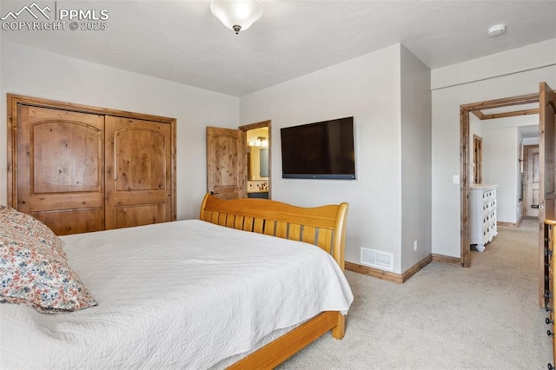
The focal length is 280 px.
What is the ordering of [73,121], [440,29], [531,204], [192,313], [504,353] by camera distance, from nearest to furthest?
[192,313]
[504,353]
[440,29]
[73,121]
[531,204]

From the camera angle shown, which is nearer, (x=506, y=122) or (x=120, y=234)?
(x=120, y=234)

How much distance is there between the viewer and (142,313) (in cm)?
104

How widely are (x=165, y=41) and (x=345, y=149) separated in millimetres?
2307

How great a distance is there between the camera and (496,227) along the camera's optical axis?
217 inches

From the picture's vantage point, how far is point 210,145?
4.49 m

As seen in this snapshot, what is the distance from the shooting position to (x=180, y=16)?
2449 mm

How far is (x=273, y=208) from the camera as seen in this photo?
2.36 metres

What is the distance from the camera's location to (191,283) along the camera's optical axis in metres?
1.28

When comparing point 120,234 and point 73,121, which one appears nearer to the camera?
point 120,234

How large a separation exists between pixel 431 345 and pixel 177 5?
320 cm

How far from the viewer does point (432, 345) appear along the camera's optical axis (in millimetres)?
1934

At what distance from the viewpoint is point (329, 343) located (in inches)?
76.7

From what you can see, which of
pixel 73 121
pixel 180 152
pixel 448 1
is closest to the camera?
pixel 448 1

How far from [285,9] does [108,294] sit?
239 centimetres

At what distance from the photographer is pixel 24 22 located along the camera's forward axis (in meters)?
2.58

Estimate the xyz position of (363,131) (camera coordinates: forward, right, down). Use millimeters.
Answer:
(3365, 1026, -640)

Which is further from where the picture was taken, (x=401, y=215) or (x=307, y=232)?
(x=401, y=215)

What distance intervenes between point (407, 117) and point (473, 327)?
6.99ft

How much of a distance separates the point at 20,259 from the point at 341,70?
3509 millimetres

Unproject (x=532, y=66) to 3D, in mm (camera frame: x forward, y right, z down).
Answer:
(3047, 2767, -1287)

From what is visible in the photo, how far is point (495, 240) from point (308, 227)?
184 inches

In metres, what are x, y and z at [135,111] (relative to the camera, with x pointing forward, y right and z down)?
(3.77, -1.91, -0.98)
